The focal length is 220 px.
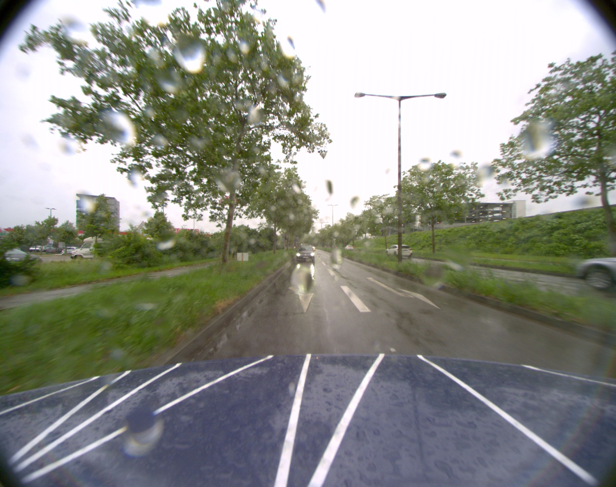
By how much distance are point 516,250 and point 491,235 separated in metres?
9.26

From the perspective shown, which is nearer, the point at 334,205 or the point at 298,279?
the point at 298,279

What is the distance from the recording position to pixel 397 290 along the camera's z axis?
7557 millimetres

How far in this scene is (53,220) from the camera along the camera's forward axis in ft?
99.1

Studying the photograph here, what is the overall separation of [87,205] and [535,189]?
34144 millimetres

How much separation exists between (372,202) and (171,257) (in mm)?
34183

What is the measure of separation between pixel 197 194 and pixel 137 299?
868 centimetres

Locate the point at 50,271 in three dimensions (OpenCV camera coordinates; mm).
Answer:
(-11562, 1161, 9662)

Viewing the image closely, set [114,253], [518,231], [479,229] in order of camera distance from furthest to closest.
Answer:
[479,229]
[518,231]
[114,253]

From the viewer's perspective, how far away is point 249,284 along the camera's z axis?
25.7 feet

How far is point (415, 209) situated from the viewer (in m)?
27.9

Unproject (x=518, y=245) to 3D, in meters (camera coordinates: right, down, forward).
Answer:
(26.80, -0.02, 27.64)

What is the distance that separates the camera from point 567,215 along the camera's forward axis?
26.9 m

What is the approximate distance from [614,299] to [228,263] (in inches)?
530

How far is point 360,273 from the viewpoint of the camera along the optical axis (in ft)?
40.3

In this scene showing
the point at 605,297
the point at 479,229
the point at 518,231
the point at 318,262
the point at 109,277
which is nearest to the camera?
the point at 605,297

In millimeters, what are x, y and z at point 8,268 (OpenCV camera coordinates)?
(-10604, 789, 7632)

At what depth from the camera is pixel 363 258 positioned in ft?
59.6

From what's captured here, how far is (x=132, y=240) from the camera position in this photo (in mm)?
14099

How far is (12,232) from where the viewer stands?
144ft

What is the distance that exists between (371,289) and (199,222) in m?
10.2

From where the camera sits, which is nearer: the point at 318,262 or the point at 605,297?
the point at 605,297

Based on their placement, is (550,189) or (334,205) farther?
(334,205)
